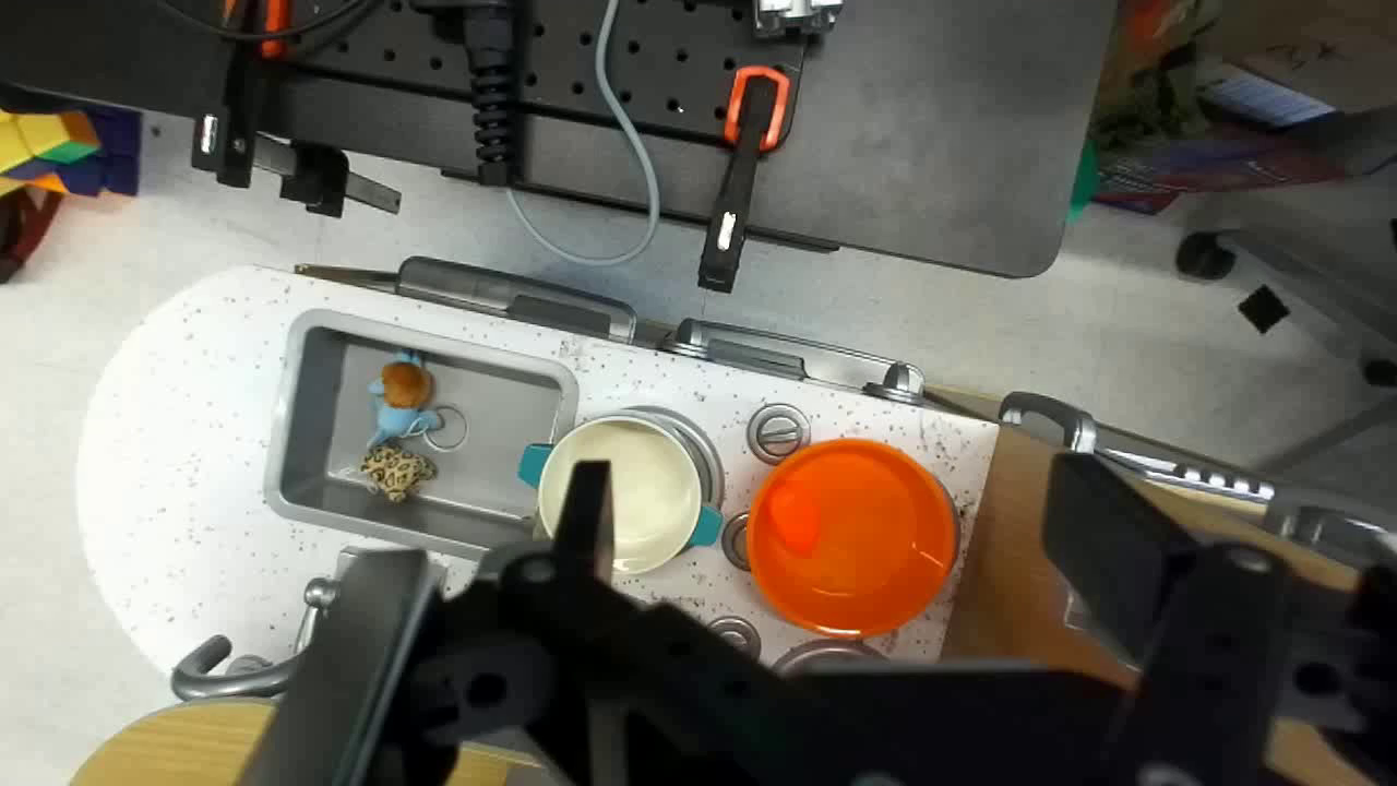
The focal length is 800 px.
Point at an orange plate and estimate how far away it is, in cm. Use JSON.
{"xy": [874, 558], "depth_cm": 67.4}
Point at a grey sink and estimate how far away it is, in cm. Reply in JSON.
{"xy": [497, 411], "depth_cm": 74.4}
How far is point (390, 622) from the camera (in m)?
0.097
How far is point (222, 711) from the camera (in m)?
0.503
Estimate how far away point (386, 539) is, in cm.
70.4
